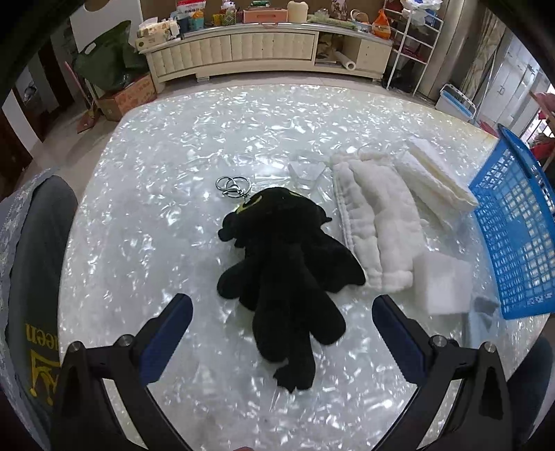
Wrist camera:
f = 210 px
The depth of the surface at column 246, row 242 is 16 centimeters.
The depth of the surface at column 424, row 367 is 5 centimeters.
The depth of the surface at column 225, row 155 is 24 centimeters.
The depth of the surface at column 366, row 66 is 114 centimeters.
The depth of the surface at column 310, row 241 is 15 centimeters.
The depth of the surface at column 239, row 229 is 15 centimeters.
